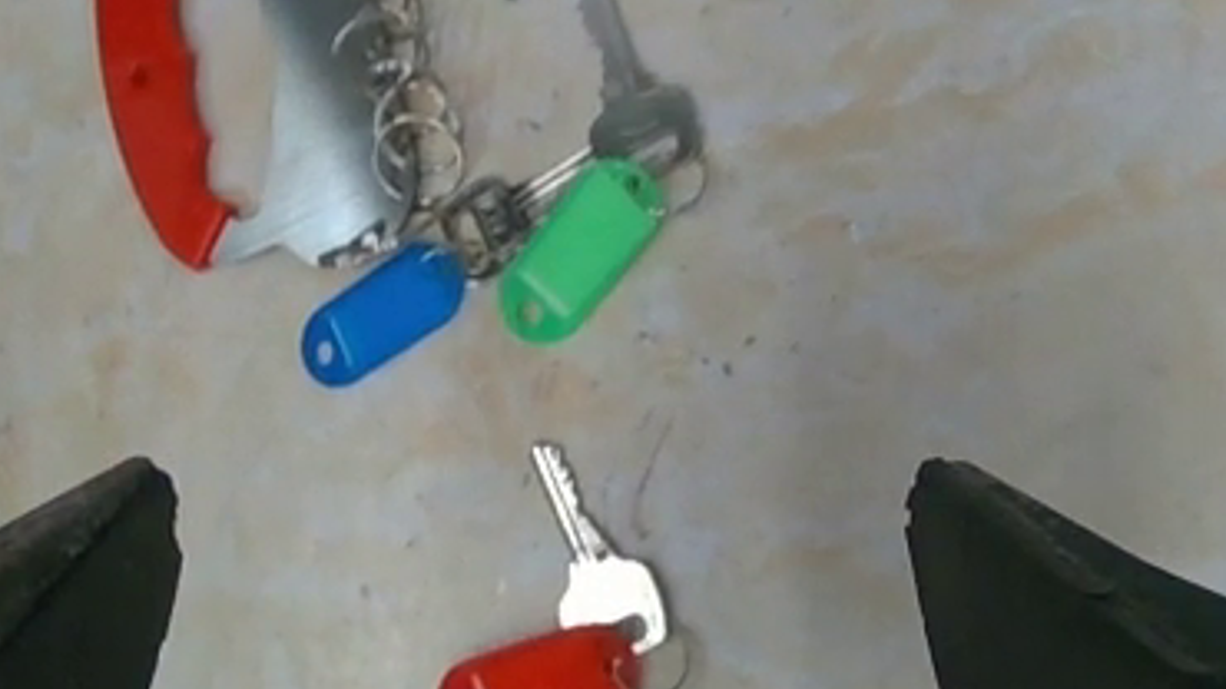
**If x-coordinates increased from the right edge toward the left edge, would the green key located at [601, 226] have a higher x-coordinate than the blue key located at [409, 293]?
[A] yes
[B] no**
[B] no

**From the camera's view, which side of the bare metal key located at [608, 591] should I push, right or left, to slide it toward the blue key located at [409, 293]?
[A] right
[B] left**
[A] right

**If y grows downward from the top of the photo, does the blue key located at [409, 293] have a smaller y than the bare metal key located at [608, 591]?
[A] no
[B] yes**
[B] yes

